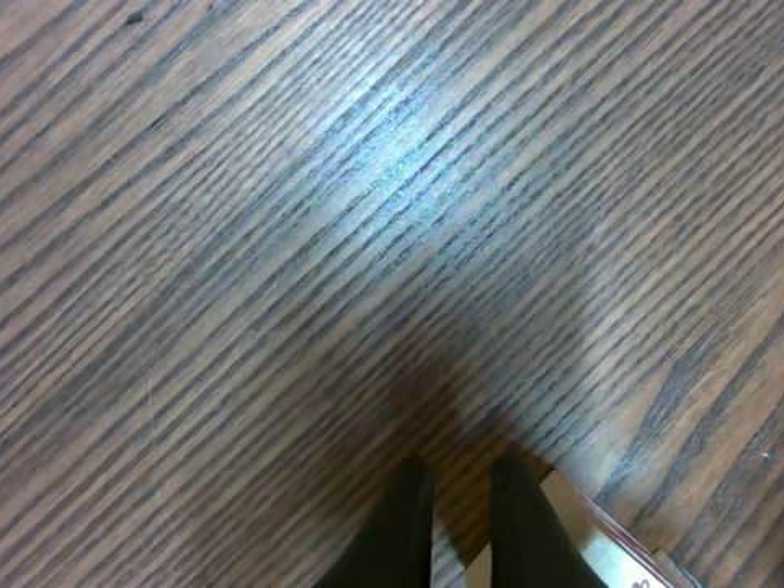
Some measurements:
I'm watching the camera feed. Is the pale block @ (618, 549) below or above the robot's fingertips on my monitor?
Below.
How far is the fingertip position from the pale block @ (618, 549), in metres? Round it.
Approximately 0.04 m.
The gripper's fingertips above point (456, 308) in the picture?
No.
